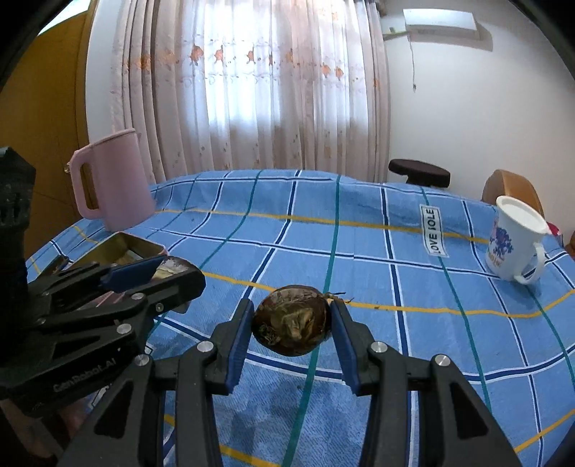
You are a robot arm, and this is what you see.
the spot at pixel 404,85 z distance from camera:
1.6 meters
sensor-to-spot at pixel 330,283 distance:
0.2 meters
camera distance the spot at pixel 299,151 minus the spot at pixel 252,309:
1.2 meters
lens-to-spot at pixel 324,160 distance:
1.6 meters
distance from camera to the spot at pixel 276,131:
1.3 meters
